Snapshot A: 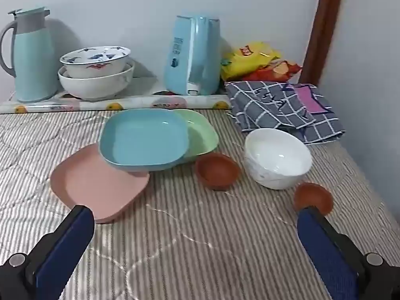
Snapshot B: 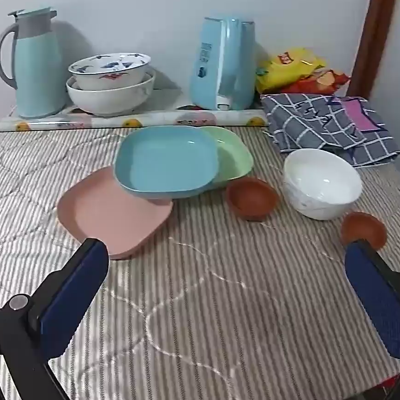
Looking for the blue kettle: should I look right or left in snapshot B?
left
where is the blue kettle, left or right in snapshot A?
left
